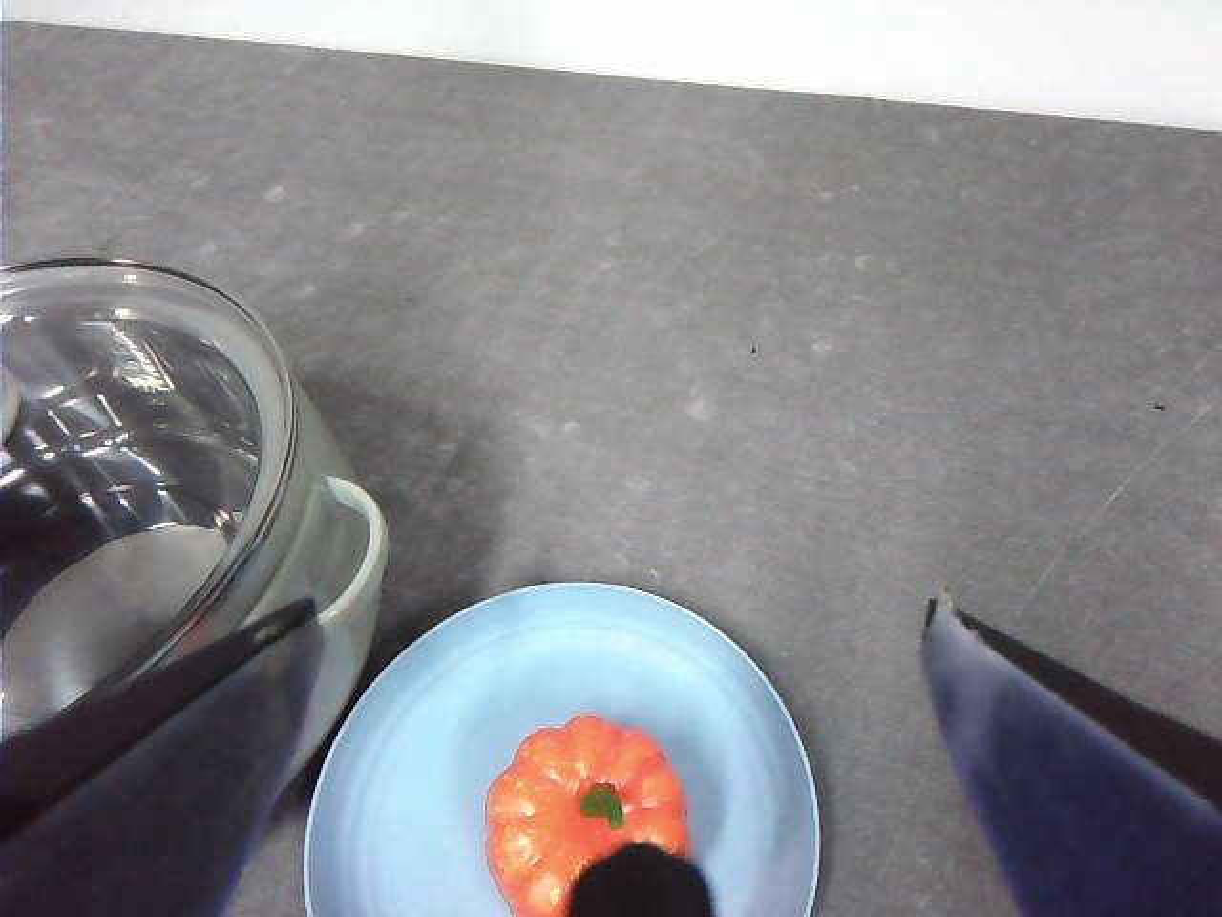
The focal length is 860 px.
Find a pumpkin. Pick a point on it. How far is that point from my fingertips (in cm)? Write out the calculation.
Where the fingertips would meet: pixel (625, 622), depth ≈ 13.4 cm
Pumpkin: pixel (585, 830), depth ≈ 29.9 cm
Forward = object depth − fingertip depth = 29.9 − 13.4 = 16.5 cm
Right of the fingertips ≈ -1.4 cm
Down from the fingertips ≈ 10.4 cm
Distance = √(forward² + right² + down²) = √(16.5² + (-1.4)² + 10.4²) = 19.6 cm
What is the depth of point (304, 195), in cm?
61.4
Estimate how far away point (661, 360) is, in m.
0.510
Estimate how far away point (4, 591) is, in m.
0.396
